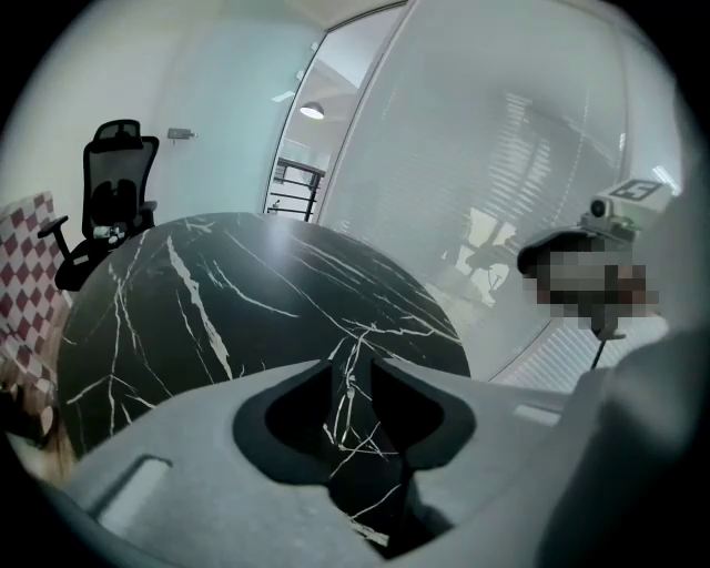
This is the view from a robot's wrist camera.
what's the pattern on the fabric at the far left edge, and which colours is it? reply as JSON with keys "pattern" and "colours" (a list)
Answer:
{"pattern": "diamond checks", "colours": ["dark red", "white"]}
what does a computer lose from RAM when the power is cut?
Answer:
everything stored in it
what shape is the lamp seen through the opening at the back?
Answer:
dome-shaped
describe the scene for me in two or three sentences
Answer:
A fisheye view over a gripper shows a dark, marble-look table with white veins in a pale room. Behind it are a black office chair and a tall glossy panel, with a narrow opening onto a railing and a lamp. On the right there's a device with a small camera and a black and white marker, partly hidden by pixelation.
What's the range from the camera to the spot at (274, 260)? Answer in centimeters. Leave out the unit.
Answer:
35.4
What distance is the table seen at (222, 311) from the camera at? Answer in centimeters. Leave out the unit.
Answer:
20.2
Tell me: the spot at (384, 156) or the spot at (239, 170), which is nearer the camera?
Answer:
spot at (384, 156)
